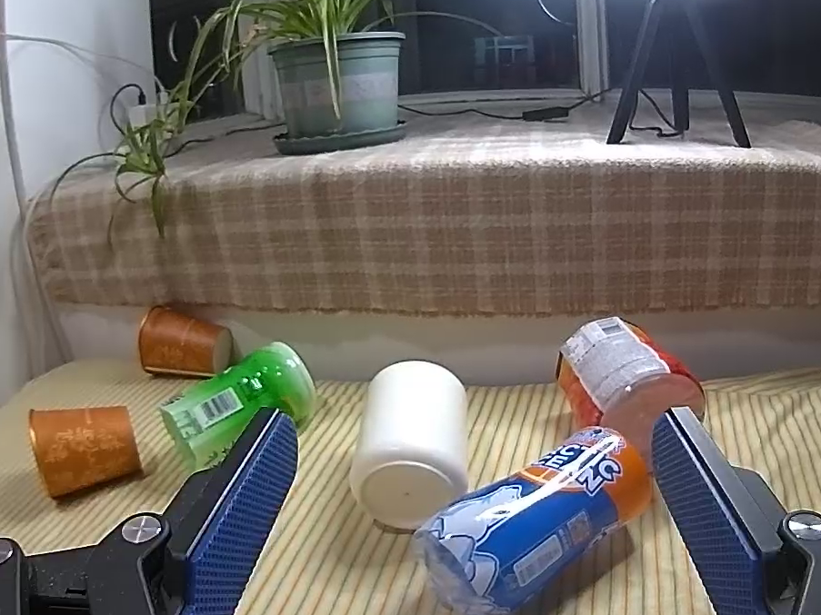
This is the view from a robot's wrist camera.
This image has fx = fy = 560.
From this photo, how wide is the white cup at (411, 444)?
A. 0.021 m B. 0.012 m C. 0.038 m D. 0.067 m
D
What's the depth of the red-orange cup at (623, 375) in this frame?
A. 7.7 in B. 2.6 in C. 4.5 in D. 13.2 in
D
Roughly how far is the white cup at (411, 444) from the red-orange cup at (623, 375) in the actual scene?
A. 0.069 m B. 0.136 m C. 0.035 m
B
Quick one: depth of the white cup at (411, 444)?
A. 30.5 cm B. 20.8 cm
A
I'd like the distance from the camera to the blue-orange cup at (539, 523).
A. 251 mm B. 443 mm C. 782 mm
A
